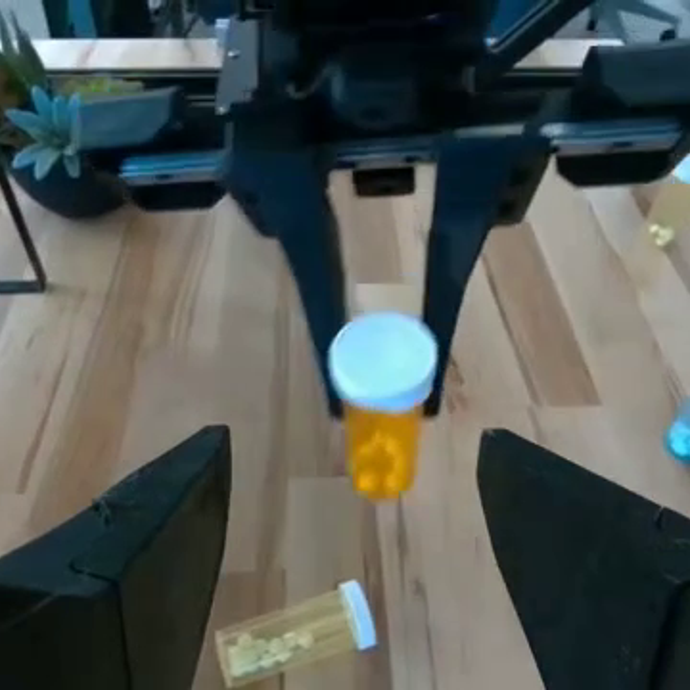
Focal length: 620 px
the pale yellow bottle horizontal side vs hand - Left.
